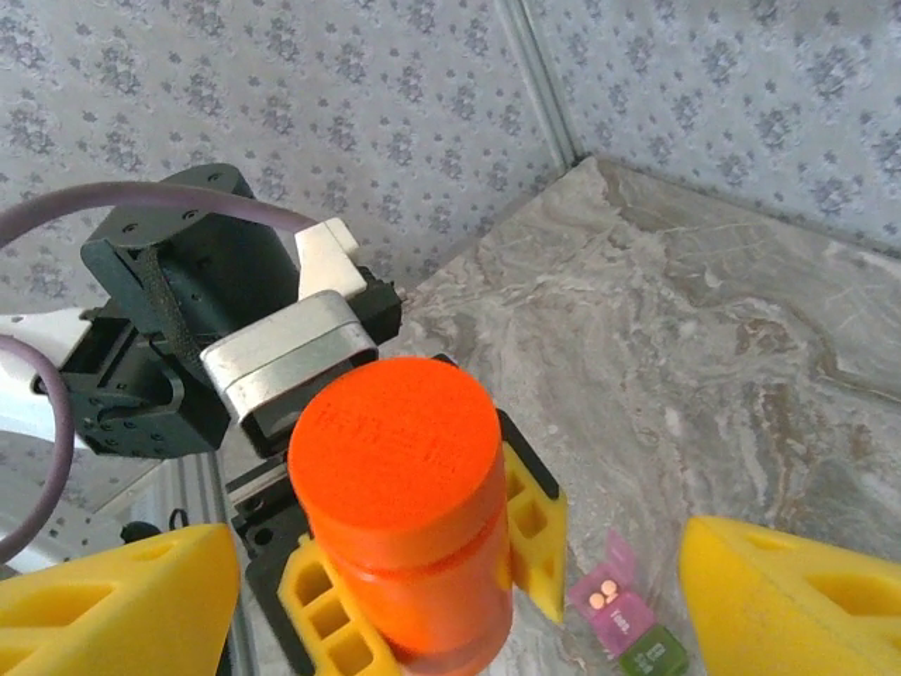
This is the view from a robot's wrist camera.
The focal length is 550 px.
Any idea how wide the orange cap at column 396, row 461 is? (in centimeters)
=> 4.7
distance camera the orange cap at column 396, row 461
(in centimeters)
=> 12.4
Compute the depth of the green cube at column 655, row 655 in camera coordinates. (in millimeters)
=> 365
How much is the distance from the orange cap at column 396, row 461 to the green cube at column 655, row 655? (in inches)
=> 13.3
